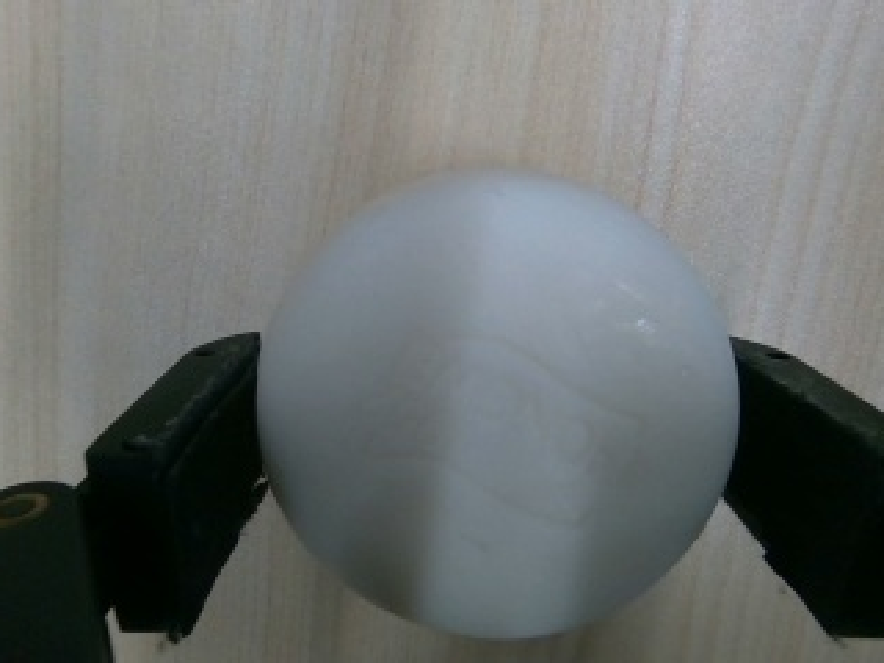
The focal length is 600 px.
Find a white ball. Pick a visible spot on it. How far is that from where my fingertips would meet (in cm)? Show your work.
Where the fingertips would meet: pixel (479, 371), depth: about 11.4 cm
White ball: pixel (498, 379), depth: about 6.7 cm
Forward = object depth - fingertip depth = 6.7 - 11.4 = -4.7 cm
Right of the fingertips: about -0.2 cm
Down from the fingertips: about -0.2 cm
Straight-line distance = sqrt(forward^2 + right^2 + down^2) = sqrt((-4.7)^2 + (-0.2)^2 + (-0.2)^2) = 4.7 cm
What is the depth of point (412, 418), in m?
0.068
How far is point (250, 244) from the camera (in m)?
0.109
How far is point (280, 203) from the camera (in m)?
0.108
